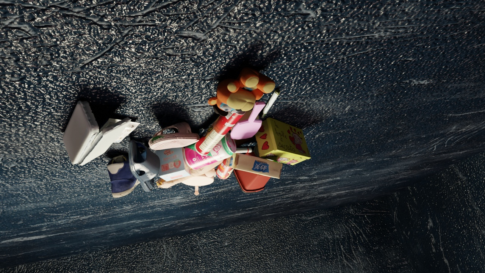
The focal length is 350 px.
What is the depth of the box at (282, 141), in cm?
120.2
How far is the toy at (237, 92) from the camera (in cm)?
86.3
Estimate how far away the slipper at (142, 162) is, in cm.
112.8
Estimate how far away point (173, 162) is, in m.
1.162
